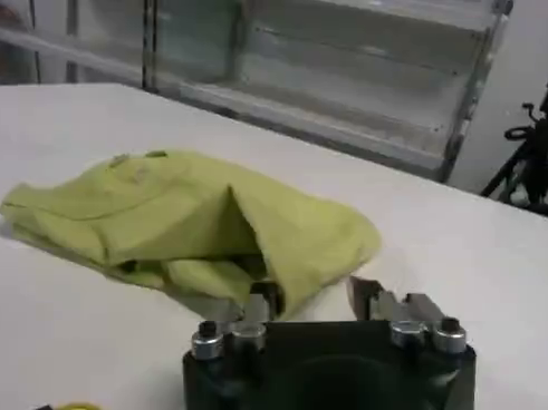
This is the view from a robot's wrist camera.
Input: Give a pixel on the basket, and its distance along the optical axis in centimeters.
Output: Not visible
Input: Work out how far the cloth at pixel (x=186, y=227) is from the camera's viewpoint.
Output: About 27.2cm
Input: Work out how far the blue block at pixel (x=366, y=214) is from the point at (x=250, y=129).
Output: No blue block in this image
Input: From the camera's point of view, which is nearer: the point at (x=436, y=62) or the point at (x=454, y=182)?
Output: The point at (x=436, y=62)
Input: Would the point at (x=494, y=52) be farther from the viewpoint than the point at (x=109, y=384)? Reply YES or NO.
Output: YES
